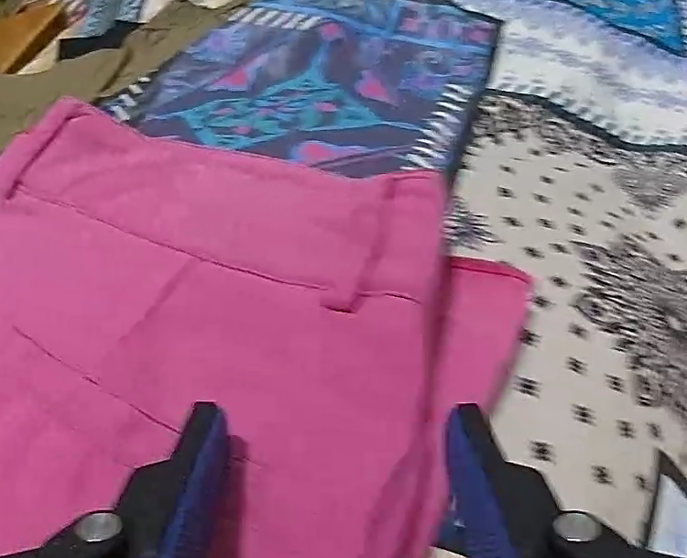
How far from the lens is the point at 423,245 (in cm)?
16.2

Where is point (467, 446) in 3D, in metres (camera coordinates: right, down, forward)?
(0.023, 0.031, 0.100)

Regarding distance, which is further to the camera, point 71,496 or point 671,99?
point 671,99

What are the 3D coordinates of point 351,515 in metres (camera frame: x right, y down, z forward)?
(0.002, 0.052, 0.118)

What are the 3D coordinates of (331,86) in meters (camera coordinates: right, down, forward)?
(-0.007, -0.113, 0.320)

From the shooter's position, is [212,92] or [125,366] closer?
[125,366]

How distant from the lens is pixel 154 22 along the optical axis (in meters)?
0.512

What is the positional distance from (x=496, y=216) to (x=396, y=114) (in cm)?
10.1

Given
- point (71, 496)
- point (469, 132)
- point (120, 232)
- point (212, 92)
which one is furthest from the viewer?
point (212, 92)

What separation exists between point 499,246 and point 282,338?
0.337ft

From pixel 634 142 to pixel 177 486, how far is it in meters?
0.321

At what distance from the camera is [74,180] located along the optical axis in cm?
20.5

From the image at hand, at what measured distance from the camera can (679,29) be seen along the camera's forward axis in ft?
1.163

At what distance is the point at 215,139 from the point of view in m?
0.263

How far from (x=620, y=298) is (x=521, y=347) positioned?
0.063 meters

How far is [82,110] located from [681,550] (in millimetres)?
297

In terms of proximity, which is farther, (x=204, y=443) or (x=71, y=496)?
(x=71, y=496)

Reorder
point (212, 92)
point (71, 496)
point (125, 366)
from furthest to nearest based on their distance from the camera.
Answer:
1. point (212, 92)
2. point (125, 366)
3. point (71, 496)

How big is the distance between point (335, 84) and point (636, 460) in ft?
0.842

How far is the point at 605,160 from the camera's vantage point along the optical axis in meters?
0.300

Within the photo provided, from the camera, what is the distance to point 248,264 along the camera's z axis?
6.66 inches

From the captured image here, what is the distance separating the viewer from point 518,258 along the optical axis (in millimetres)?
209

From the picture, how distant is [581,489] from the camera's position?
0.145 m
